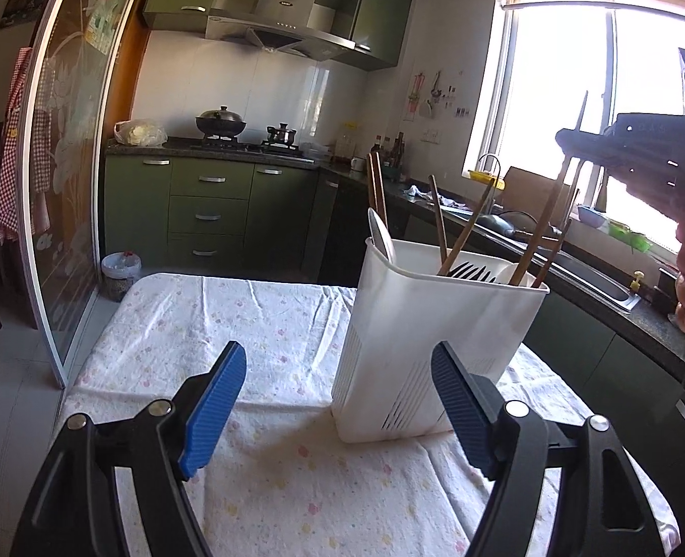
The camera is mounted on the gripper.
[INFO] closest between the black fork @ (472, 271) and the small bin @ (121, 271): The black fork
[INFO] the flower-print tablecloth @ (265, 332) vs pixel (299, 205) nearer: The flower-print tablecloth @ (265, 332)
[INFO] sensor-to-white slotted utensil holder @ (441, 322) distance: 18.4 centimeters
